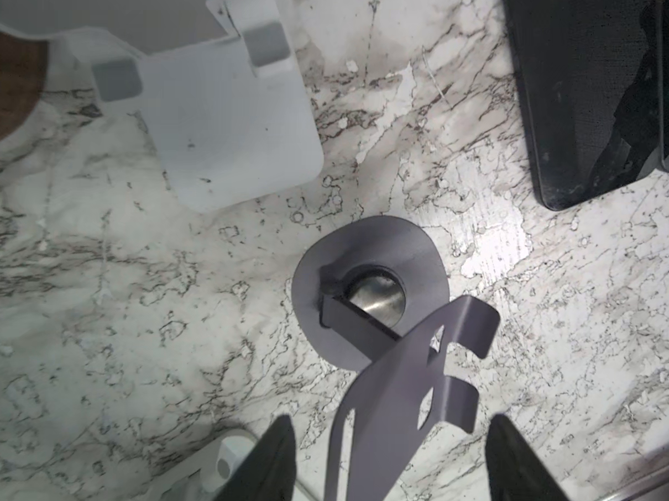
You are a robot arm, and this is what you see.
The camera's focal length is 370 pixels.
[request] Need the left-right offset of the grey-purple stand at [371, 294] wrt the fingertips.
[reply] left: 0.7 centimeters
[request] By how much should the gripper move forward to bring its tips level with the grey-purple stand?
[reply] 9.8 centimeters
